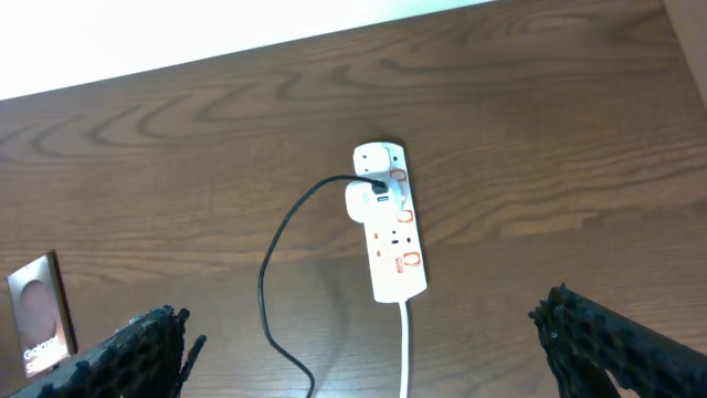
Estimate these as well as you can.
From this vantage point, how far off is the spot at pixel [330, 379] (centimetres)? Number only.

44.8

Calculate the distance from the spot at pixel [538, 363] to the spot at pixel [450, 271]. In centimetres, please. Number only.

14.2

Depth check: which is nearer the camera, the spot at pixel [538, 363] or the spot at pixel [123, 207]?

spot at pixel [538, 363]

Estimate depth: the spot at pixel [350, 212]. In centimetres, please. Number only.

44.3

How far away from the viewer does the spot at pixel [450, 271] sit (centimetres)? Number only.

45.7

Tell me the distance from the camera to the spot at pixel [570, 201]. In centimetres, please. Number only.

45.4

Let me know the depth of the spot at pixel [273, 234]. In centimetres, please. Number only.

50.5

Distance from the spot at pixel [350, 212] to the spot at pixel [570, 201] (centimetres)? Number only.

28.1

